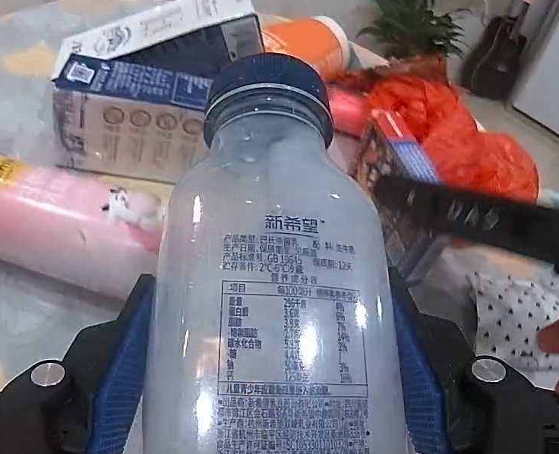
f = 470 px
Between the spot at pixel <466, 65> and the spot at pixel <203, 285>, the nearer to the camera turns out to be the spot at pixel <203, 285>.
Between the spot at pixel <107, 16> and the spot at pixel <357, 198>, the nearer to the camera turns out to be the spot at pixel <357, 198>.
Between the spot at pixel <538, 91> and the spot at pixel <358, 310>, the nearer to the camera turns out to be the spot at pixel <358, 310>.
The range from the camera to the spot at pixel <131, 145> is 243 millimeters.
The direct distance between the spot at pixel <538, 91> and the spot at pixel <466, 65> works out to 491 millimeters.
